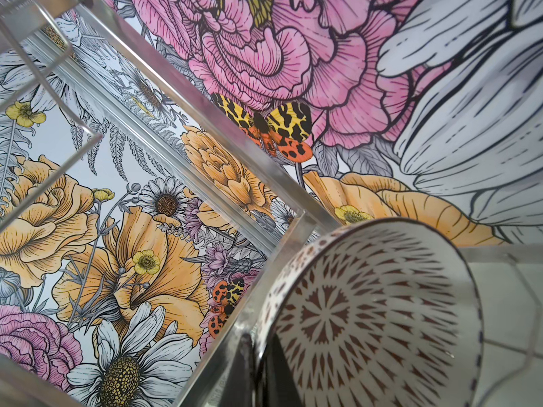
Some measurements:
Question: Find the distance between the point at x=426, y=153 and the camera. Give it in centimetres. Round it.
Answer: 19 centimetres.

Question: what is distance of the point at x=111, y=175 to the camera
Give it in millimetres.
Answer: 545 millimetres.

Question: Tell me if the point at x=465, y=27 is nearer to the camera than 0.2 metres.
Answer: Yep.

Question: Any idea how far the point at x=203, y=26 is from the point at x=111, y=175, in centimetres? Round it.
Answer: 46 centimetres.

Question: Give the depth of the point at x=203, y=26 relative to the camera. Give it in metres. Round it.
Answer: 0.23 metres.

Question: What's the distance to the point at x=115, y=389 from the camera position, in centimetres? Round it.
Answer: 48 centimetres.

